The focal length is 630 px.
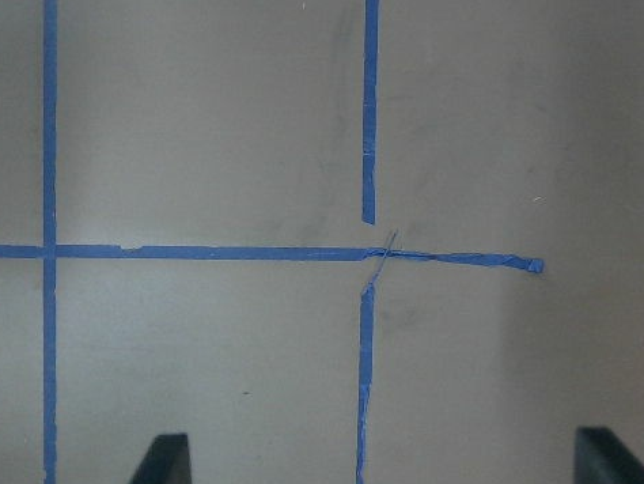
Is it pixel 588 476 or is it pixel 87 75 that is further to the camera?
pixel 87 75

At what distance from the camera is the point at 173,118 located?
0.48 meters

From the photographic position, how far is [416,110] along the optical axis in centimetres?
47.6

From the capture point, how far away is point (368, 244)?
486mm

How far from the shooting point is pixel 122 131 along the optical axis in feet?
1.57

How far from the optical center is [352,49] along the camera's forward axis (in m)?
0.47

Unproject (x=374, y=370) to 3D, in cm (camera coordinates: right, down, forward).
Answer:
(4.1, 10.0, 49.4)

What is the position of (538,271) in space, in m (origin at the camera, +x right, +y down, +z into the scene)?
(0.167, 0.023, 0.486)

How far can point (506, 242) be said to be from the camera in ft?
1.59

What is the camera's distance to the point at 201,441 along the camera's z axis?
1.640ft

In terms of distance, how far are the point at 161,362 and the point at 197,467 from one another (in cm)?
8.8

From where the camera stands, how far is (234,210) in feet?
1.59

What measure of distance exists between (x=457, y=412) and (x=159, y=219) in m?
0.28

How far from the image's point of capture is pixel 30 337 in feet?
1.62

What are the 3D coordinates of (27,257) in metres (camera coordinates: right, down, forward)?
(-0.225, 0.012, 0.487)

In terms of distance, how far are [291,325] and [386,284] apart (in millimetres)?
80

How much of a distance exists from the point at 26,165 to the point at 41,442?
0.708 feet

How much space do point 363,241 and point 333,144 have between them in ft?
0.25

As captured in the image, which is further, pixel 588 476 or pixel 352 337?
pixel 352 337

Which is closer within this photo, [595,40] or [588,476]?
[588,476]

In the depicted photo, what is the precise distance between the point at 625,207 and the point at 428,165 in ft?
0.51
